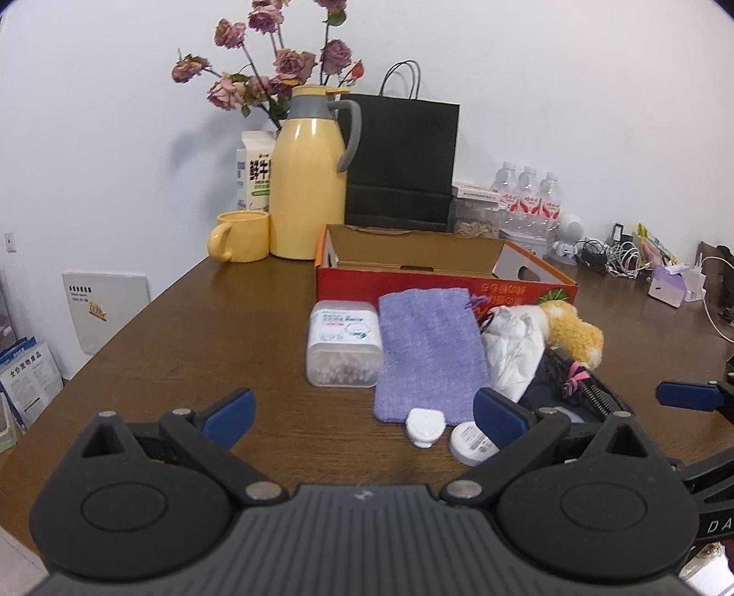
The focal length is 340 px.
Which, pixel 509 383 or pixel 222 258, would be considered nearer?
pixel 509 383

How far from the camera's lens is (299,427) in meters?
0.242

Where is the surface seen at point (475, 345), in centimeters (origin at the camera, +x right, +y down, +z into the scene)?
(9.9, 3.6, 29.6)

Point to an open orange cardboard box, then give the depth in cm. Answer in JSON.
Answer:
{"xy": [440, 280], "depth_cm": 36.1}

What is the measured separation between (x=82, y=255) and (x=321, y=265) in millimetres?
1029

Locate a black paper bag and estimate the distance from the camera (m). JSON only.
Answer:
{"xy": [404, 161], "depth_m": 0.671}

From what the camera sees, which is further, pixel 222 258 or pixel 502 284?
pixel 222 258

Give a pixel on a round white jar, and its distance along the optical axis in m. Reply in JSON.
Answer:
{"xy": [471, 442], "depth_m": 0.225}

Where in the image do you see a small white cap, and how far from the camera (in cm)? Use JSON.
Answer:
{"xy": [426, 426], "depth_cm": 23.5}

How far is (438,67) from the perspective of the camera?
666 millimetres

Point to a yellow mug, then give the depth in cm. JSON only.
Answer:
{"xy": [240, 236], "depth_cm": 55.1}

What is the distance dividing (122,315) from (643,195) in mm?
1724

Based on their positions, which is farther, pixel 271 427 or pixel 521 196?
pixel 521 196

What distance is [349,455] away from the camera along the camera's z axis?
0.222 meters

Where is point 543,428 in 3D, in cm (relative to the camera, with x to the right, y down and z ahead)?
(5.0, 3.4, 8.3)

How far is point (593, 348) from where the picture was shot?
0.976 ft

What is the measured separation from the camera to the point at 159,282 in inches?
35.25

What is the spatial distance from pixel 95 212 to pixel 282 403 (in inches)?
39.69

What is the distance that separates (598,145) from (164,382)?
1.088 metres

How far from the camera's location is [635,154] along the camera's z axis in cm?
71.6

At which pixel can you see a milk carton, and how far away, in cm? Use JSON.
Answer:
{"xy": [252, 173], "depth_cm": 60.8}

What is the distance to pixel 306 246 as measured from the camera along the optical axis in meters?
0.588

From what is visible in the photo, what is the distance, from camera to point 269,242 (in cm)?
60.1
